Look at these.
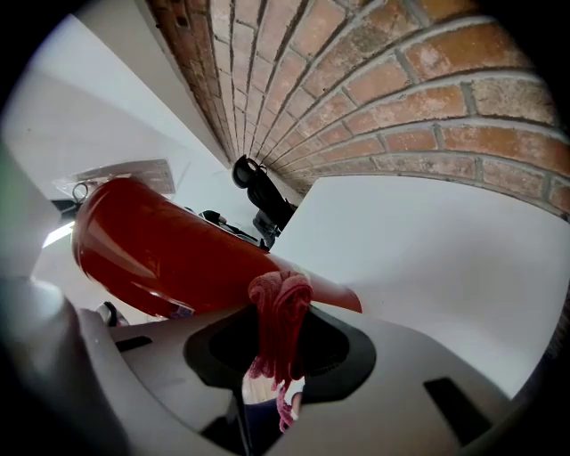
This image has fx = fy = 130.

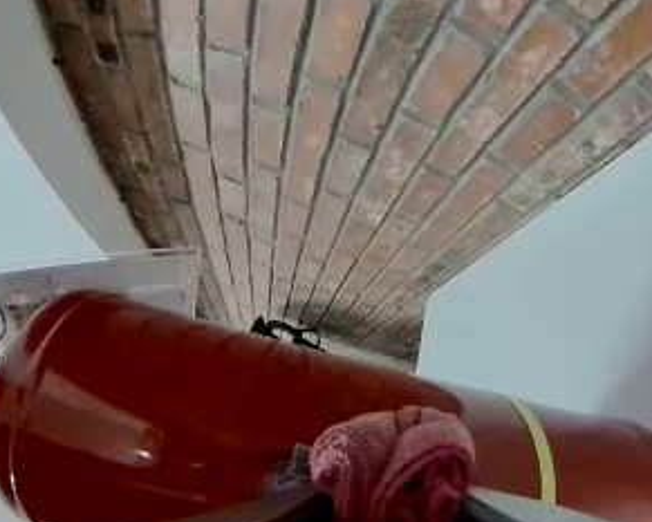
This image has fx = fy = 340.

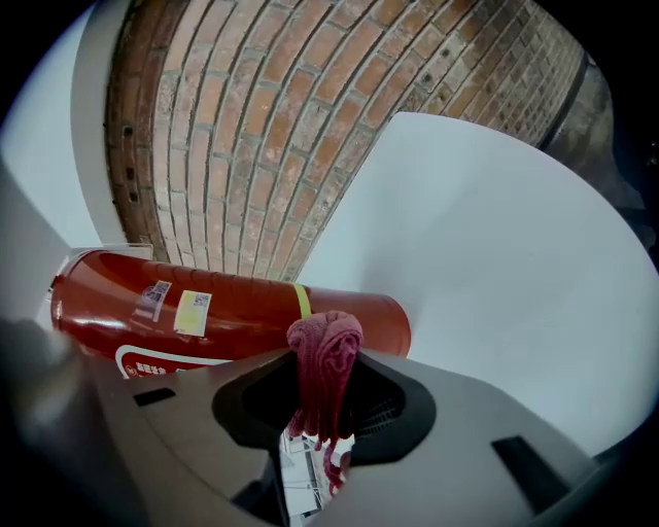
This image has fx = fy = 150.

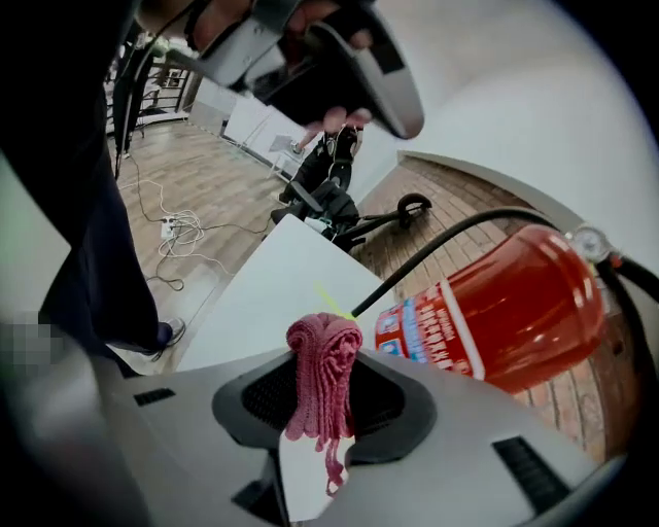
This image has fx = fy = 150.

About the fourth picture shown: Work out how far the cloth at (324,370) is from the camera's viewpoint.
8.0 cm
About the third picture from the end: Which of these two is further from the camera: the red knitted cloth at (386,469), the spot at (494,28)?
the spot at (494,28)
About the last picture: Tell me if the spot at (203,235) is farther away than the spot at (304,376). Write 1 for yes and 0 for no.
1
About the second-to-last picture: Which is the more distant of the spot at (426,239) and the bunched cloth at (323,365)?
the spot at (426,239)
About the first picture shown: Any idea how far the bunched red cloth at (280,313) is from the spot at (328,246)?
31.4 cm
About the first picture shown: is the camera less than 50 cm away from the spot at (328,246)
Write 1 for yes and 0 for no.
1
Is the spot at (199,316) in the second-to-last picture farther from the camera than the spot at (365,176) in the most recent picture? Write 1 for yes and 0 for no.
0
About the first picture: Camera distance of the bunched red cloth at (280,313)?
8.5 cm
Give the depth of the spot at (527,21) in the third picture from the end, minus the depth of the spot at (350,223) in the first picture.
-9.0 cm
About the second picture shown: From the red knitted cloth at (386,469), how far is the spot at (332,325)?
110.9 cm
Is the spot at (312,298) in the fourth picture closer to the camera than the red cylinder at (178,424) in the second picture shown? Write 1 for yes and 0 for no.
0
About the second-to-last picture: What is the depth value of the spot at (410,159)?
21.9 cm
